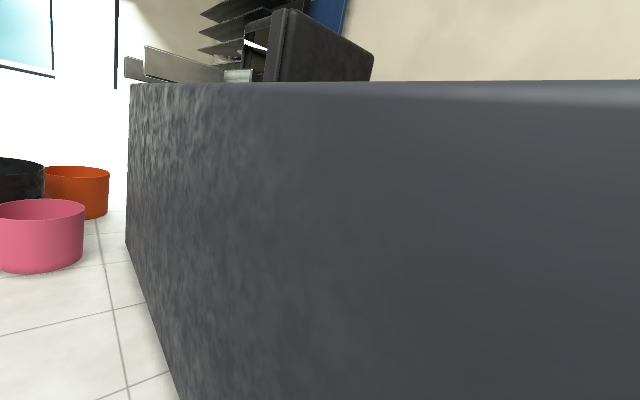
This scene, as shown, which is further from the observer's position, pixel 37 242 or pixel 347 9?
pixel 347 9

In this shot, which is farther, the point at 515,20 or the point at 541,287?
the point at 515,20

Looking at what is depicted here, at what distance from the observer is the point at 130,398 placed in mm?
714

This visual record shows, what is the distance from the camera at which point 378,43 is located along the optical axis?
5.043 ft

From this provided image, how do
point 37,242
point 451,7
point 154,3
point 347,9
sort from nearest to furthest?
point 37,242 < point 451,7 < point 347,9 < point 154,3

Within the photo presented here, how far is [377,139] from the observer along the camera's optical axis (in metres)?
0.24

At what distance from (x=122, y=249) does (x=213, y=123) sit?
1265mm

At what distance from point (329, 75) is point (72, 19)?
2833 millimetres

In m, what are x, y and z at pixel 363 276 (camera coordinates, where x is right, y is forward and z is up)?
(0.042, 0.256, -0.073)

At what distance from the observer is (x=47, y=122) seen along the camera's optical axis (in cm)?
252.1

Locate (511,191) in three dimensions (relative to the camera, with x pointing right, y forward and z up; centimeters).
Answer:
(12.1, 16.9, 0.5)

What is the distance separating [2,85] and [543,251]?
3.69m

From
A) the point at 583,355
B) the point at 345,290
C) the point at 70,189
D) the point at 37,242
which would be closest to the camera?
the point at 583,355

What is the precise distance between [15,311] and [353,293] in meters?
1.27

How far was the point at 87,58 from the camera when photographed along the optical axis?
8.414 ft

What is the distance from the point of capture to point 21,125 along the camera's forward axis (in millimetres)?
2421

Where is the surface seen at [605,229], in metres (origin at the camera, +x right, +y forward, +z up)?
(0.149, 0.139, -0.015)

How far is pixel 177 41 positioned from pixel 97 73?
868mm

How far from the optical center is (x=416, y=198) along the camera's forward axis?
8.48 inches

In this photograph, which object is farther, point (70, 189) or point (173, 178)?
point (70, 189)

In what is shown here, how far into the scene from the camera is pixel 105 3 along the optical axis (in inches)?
99.68

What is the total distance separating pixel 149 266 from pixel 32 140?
267.6 centimetres

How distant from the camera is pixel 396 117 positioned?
0.23 meters
